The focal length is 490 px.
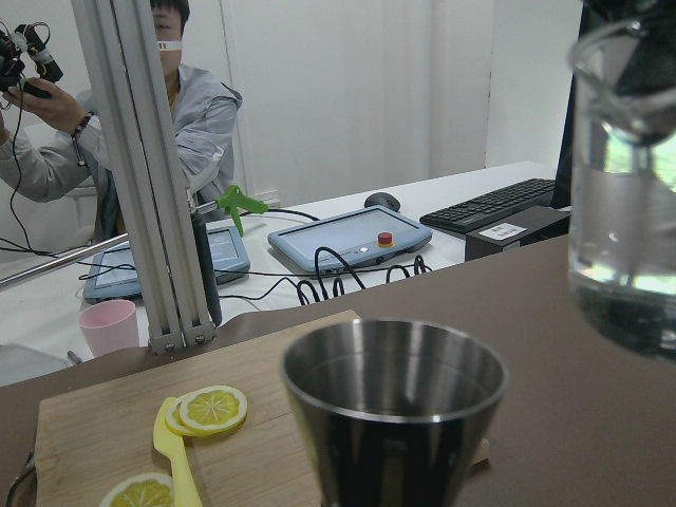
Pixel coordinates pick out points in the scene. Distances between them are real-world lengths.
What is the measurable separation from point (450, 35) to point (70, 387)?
87.31 inches

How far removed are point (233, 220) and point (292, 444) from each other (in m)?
0.786

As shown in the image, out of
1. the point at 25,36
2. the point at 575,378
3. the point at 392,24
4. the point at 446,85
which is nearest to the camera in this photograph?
the point at 575,378

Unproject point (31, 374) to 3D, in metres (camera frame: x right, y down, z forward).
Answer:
(-0.400, 0.154, 0.637)

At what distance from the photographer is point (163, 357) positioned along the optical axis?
1.731 feet

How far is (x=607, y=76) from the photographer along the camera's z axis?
115mm

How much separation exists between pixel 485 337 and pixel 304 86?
2.220m

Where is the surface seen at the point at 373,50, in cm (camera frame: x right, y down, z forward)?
(18.4, -108.8, 259.1)

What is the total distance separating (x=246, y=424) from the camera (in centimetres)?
41.6

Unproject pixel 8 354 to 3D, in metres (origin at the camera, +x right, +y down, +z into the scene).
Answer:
(-0.460, 0.137, 0.683)

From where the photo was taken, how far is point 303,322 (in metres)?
0.578

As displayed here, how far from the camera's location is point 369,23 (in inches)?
99.76

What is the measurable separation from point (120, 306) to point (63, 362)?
101mm

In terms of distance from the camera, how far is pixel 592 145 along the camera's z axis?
117 mm

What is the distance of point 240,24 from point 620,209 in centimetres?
247.1

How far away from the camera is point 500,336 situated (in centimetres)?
53.9

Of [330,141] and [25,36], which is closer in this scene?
[25,36]

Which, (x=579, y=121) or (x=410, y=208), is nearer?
(x=579, y=121)

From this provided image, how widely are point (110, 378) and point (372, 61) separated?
2442 mm

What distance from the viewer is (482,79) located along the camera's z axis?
84.77 inches

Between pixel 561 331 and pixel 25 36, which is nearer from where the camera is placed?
pixel 561 331

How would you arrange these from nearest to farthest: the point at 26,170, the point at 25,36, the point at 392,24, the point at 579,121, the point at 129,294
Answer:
1. the point at 579,121
2. the point at 129,294
3. the point at 25,36
4. the point at 26,170
5. the point at 392,24

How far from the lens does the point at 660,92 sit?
115 mm
